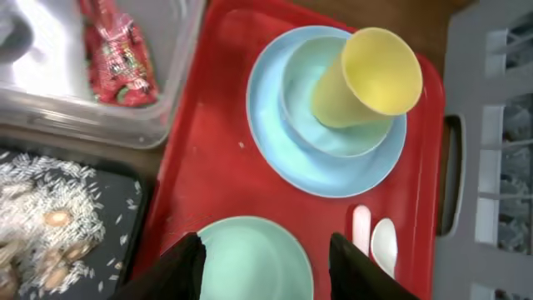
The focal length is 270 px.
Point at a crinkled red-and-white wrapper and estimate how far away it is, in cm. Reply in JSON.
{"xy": [117, 58], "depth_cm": 24.3}
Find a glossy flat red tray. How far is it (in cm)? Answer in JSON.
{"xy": [209, 167], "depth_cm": 26.3}
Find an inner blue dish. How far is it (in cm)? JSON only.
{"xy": [300, 83], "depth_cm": 28.4}
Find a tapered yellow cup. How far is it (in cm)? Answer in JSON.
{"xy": [371, 79], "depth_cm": 25.5}
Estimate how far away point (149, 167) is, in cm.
25.0
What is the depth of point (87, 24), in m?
0.234
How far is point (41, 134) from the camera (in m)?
0.228
